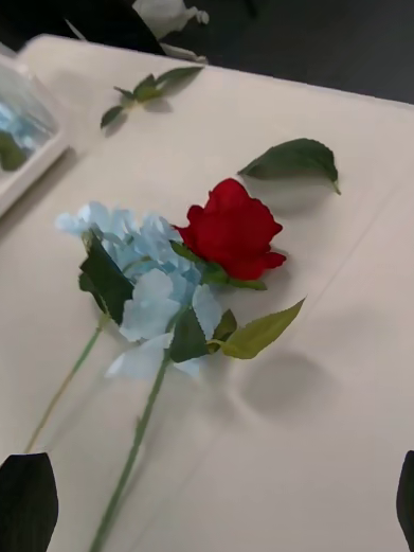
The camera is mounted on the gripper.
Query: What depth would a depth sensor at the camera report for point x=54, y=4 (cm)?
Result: 121.9
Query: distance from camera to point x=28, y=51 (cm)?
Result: 86.5
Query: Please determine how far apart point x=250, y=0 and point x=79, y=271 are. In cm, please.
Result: 192.6
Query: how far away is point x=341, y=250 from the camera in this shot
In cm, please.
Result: 34.3
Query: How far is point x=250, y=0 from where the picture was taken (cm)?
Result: 186.7
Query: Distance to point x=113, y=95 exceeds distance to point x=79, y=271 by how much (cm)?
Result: 15.9
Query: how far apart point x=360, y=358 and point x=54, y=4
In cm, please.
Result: 139.2
